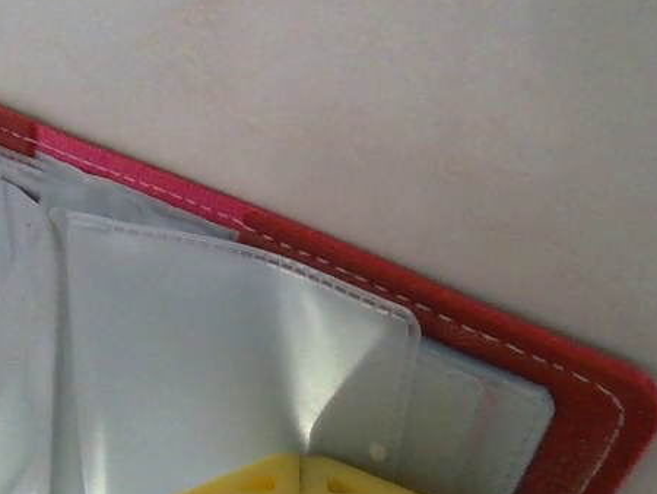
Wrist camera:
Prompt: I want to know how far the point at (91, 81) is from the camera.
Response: ~9.2 cm

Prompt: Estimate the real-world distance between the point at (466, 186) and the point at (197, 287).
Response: ~4.6 cm

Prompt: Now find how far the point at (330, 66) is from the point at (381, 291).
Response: ~3.1 cm

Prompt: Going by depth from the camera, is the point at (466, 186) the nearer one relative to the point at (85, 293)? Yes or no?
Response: yes

